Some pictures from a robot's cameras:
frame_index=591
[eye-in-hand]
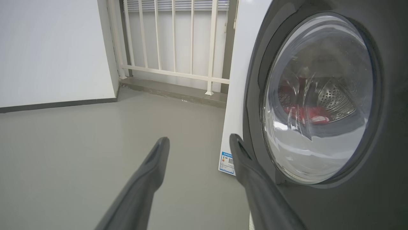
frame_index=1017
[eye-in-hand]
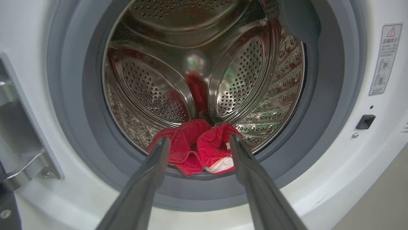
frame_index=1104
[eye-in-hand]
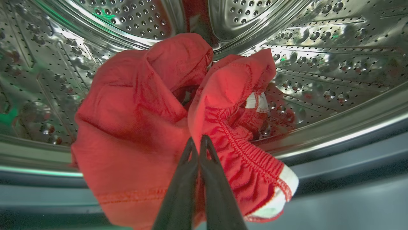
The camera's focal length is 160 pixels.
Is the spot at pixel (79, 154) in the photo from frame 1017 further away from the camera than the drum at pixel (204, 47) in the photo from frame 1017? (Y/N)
N
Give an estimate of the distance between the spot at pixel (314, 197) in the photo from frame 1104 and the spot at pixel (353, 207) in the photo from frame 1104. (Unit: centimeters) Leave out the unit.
2.2
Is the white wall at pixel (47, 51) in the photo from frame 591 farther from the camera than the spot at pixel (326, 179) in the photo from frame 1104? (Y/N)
Y
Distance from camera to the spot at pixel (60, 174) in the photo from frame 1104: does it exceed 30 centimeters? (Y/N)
N
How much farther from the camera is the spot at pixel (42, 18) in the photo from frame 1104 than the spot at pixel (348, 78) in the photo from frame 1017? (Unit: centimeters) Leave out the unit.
2.5
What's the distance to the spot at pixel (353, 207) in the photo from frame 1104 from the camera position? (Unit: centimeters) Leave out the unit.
9.3
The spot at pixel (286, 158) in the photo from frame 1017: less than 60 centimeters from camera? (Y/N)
Y
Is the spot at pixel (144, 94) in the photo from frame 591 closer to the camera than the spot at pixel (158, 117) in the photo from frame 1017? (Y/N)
N
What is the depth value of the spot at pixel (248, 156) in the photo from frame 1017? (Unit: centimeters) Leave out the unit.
8.2
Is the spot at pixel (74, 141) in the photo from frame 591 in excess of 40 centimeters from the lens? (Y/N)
Y
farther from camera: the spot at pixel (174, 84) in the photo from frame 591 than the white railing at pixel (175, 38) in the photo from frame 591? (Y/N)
Y
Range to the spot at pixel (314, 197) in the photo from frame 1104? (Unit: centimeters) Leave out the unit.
10.7
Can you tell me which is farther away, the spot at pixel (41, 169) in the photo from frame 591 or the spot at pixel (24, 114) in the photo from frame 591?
spot at pixel (24, 114) in the photo from frame 591
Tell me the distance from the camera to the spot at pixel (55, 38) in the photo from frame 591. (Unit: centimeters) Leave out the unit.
107.7
